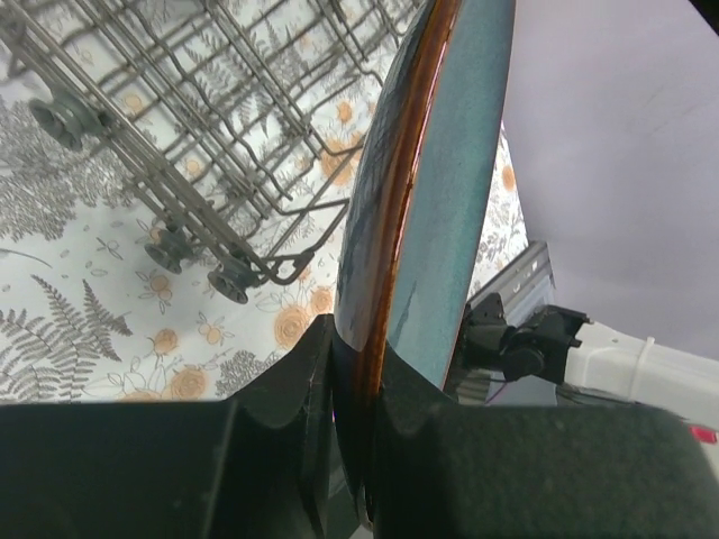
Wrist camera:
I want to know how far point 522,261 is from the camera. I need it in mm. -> 727 millimetres
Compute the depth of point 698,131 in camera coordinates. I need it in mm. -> 574 millimetres
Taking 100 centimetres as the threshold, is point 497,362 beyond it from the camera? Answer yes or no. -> No
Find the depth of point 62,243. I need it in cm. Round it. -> 28 centimetres
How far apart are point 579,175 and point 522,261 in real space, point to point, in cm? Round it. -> 16 centimetres
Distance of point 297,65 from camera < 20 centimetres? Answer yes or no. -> No
